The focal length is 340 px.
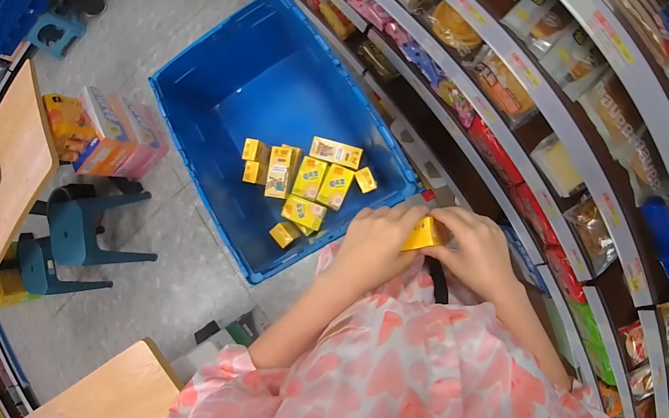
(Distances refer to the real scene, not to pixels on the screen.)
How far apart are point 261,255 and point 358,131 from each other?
0.397 m

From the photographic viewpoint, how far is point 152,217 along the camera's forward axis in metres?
1.632

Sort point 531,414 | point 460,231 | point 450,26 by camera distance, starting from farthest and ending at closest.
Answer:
point 450,26 → point 460,231 → point 531,414

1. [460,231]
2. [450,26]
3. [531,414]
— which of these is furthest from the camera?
[450,26]

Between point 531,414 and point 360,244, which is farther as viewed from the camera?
point 360,244

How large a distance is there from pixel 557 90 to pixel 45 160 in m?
1.415

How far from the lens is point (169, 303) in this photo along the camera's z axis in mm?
1649

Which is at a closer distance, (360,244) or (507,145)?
(360,244)

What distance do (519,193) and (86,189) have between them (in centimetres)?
208.4

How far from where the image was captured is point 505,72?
0.570m

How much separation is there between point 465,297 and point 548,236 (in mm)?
537

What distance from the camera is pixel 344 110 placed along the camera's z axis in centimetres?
86.1

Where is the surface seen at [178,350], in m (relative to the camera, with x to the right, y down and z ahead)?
(-0.845, 0.794, 1.595)

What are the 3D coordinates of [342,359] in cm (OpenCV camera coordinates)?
(0.9, 12.3, 25.6)

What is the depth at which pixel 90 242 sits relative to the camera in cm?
119.9

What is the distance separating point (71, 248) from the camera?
118.7 centimetres

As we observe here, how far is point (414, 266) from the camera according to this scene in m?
0.514

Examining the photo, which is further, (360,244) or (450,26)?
(450,26)

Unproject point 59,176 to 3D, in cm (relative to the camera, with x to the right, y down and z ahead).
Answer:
(-201.0, -23.1, 185.6)

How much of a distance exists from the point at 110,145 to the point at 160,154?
0.413 meters

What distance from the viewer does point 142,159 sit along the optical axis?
5.020ft

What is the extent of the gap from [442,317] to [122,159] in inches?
63.60

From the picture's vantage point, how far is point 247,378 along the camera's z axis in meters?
0.294
